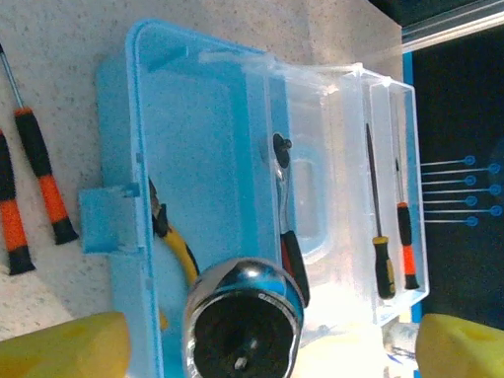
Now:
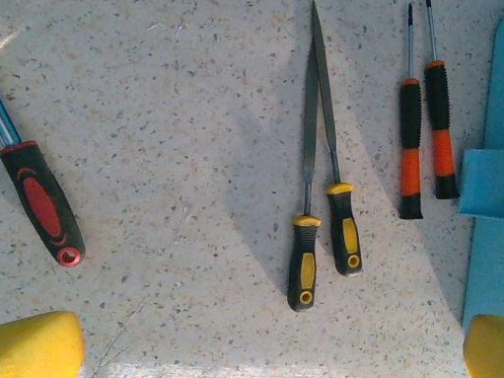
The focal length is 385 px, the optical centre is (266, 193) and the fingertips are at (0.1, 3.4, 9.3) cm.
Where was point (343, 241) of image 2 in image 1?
out of view
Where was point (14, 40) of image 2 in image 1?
out of view
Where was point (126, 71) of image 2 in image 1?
out of view
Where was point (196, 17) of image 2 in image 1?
out of view
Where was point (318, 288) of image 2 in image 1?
out of view
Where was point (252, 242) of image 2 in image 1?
out of view
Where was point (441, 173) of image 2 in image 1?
[54, 218]
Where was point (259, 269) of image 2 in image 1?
out of view
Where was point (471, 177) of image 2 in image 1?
[86, 216]
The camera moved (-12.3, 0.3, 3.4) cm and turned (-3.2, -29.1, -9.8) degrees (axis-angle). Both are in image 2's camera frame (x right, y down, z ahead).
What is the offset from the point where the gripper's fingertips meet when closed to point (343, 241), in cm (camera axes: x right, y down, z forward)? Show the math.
Match in image 1: out of view, so can't triangulate
Depth by eye ≈ 24.5 cm
Right of the camera = (x - centre x) · depth / focal length = (343 - 266) · 24.5 / 385 = 4.9 cm
Down from the camera = (y - centre y) · depth / focal length = (241 - 193) · 24.5 / 385 = 3.1 cm
Offset = (right, down, depth) - fingertips = (4.9, 3.1, 24.5) - (0.1, 3.4, 9.3) = (4.8, -0.3, 15.2) cm
If I closed now, would that point be between the fingertips? no
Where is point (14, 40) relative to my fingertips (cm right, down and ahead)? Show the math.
Match in image 1: out of view, so can't triangulate
Depth by eye ≈ 19.5 cm
Right of the camera = (x - centre x) · depth / focal length = (14 - 266) · 19.5 / 385 = -12.8 cm
Down from the camera = (y - centre y) · depth / focal length = (40 - 193) · 19.5 / 385 = -7.7 cm
Offset = (right, down, depth) - fingertips = (-12.8, -7.7, 19.5) - (0.1, 3.4, 9.3) = (-12.9, -11.1, 10.2) cm
If I closed now, would that point be between the fingertips? no
